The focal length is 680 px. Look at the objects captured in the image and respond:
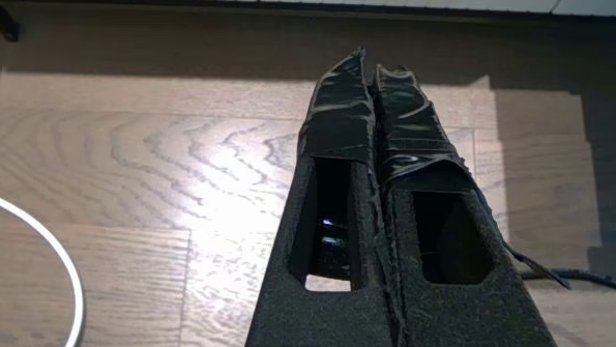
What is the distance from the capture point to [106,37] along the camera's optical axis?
85.0cm

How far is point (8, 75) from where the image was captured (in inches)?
32.62

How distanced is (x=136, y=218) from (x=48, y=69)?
0.23 meters

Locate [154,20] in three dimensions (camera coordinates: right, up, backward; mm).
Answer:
(-198, 200, -860)

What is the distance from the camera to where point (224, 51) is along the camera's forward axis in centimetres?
85.3

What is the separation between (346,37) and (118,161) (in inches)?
12.85

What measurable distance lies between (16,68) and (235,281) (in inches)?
15.12

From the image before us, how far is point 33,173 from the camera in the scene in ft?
2.61

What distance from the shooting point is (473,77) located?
0.86 m

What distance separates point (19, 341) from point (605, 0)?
72.9cm

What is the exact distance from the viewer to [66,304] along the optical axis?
0.76 meters

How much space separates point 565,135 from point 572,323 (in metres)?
0.23

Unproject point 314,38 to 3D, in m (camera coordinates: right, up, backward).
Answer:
(0.009, 0.176, -0.864)

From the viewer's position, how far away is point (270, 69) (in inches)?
33.44

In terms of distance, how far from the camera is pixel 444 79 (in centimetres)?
85.6

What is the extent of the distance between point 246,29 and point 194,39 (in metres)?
0.07

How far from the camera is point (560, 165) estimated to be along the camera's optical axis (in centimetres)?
82.8

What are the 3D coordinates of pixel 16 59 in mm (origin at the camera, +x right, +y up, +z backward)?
(-368, 144, -835)
